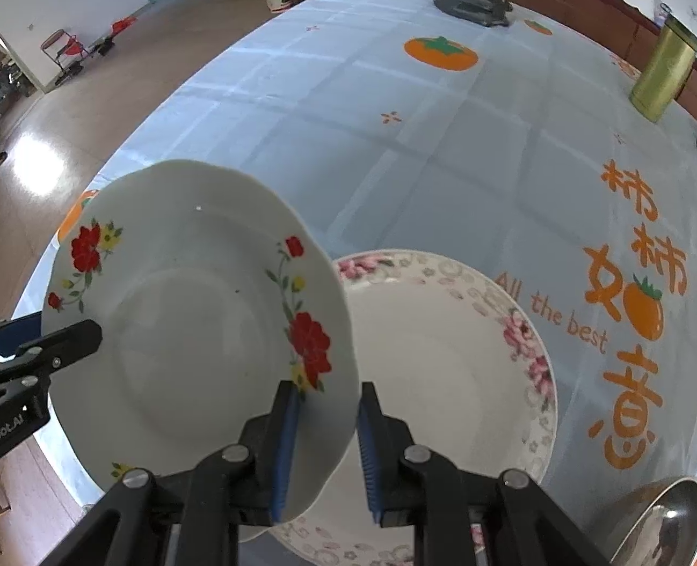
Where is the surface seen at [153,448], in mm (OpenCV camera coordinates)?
(-92, 78, 122)

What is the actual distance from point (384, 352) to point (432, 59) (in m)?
0.332

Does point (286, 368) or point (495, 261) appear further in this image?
point (495, 261)

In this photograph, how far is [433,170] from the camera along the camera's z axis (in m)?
0.242

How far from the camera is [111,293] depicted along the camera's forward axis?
0.137m

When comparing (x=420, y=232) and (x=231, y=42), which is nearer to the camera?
(x=420, y=232)

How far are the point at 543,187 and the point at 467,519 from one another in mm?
260

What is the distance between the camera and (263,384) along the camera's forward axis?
0.432ft

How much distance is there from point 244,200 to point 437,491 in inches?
4.52

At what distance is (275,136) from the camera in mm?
270

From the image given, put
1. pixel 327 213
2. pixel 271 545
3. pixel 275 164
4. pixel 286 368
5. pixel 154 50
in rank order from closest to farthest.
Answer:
pixel 286 368 < pixel 271 545 < pixel 327 213 < pixel 275 164 < pixel 154 50

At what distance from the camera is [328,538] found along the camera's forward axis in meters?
0.132

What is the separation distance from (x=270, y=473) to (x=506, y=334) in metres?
0.142

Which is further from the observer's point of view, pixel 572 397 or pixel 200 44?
pixel 200 44

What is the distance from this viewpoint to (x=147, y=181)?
12.0 cm

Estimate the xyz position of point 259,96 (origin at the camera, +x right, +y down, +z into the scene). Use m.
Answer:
(-0.089, -0.200, 0.300)

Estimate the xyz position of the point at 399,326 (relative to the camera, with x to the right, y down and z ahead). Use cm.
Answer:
(2.9, 2.4, 18.5)

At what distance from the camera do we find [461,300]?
0.564 ft

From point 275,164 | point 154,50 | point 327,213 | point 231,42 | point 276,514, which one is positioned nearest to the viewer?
point 276,514

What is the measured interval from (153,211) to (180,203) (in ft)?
0.051

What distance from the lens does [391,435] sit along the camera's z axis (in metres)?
0.086

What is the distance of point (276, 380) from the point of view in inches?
5.14

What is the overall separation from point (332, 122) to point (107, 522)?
30.5cm
